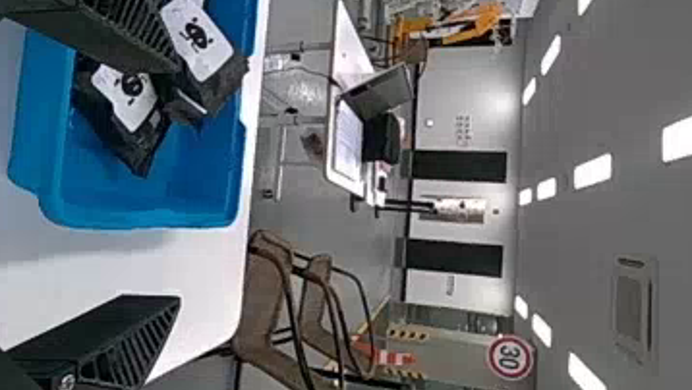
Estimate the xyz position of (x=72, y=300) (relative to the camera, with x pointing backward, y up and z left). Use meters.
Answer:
(-0.376, -0.096, 0.251)

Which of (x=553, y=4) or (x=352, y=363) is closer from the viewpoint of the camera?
(x=352, y=363)

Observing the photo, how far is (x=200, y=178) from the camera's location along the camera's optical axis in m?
0.469

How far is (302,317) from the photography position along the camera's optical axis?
1987 mm

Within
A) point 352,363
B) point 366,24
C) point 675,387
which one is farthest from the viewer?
point 366,24

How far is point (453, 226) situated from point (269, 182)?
718.3 cm

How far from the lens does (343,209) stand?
4720 millimetres

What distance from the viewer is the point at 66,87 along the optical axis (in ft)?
0.832

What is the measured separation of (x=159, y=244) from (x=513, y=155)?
28.433ft

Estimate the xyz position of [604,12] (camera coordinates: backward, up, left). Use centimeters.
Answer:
(-493.7, 215.4, -302.9)

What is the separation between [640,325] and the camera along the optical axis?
3.622 metres

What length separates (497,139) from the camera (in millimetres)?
8325

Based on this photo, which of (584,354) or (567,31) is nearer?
(584,354)

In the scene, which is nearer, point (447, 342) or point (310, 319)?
point (310, 319)

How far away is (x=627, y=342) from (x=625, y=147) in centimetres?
184.4

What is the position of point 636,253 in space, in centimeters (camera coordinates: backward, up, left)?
(-385.5, -52.7, -260.8)

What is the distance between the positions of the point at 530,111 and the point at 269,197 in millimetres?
6832

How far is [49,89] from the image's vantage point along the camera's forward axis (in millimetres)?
258

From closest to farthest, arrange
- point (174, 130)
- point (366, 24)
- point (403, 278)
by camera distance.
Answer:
point (174, 130) → point (366, 24) → point (403, 278)

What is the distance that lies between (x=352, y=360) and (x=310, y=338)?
0.762 ft

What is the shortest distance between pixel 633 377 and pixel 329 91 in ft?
13.312

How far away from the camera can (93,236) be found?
393 millimetres

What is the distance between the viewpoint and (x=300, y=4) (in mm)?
2913
